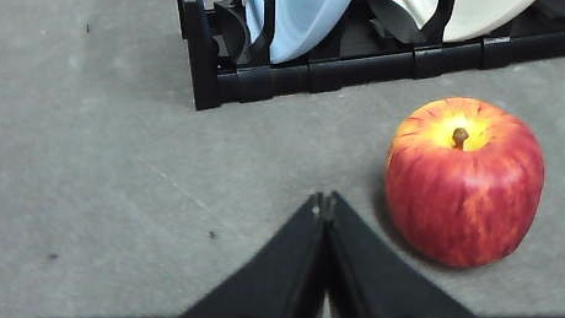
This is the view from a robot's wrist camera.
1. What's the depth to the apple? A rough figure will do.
23 centimeters.
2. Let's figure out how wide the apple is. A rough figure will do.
7 centimeters.
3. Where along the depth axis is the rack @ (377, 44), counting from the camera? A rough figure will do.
45 centimeters.
